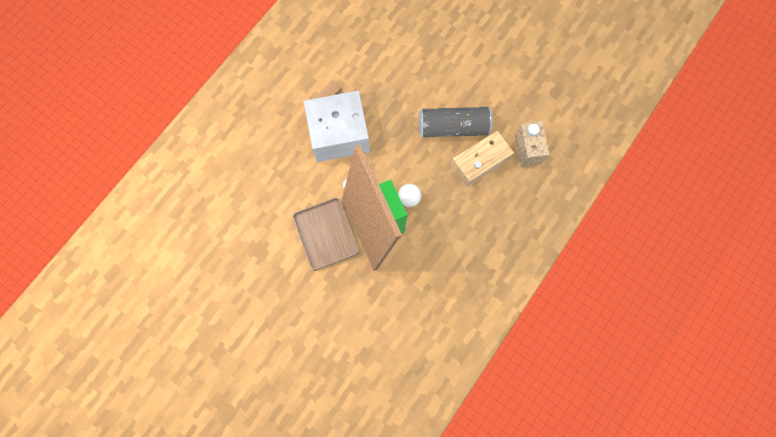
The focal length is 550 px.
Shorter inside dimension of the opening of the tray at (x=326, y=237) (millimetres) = 89
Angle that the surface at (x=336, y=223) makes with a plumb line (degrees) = 90
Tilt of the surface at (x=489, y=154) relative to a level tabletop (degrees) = 0
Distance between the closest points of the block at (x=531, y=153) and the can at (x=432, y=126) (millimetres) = 51
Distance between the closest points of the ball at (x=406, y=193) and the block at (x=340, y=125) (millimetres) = 97
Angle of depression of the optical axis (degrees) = 77
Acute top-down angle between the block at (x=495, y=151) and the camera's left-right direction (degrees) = 33
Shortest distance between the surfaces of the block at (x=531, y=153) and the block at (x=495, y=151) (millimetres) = 18
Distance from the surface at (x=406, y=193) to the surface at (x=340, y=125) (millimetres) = 171
